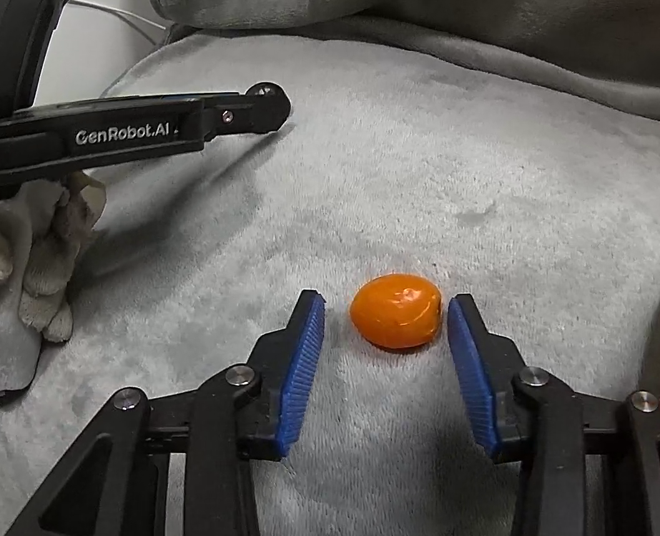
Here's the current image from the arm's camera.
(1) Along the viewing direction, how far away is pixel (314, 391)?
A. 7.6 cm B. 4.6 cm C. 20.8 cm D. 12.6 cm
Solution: D
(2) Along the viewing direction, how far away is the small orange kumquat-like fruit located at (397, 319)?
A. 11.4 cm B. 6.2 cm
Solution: A
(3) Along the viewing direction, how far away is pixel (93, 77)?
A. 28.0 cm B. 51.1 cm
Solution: A
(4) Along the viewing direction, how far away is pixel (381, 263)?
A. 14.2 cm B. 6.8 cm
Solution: A
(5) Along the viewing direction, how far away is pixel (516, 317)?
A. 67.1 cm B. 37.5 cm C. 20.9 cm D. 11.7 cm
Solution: D
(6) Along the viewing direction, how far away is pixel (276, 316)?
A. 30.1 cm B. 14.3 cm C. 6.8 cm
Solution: B
